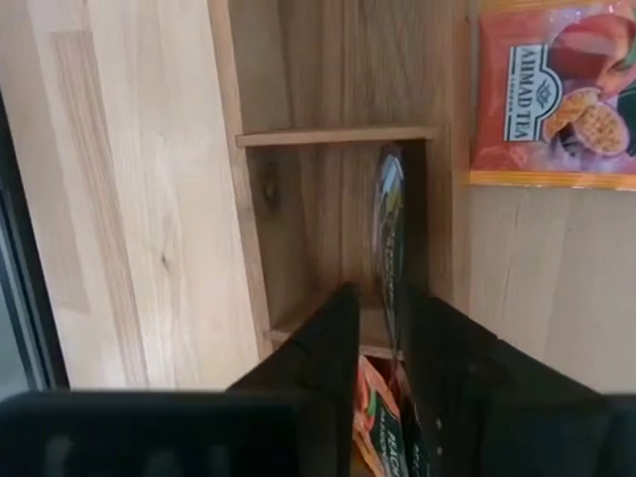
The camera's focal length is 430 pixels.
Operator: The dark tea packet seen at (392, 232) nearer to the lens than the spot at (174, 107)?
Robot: yes
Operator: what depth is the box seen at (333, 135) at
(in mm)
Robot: The depth is 140 mm.
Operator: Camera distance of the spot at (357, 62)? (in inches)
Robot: About 6.6 in from the camera.
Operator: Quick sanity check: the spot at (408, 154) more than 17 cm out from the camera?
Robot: no
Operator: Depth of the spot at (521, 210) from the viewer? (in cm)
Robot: It's roughly 16.4 cm from the lens.
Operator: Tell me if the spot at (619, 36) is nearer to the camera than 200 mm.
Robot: yes
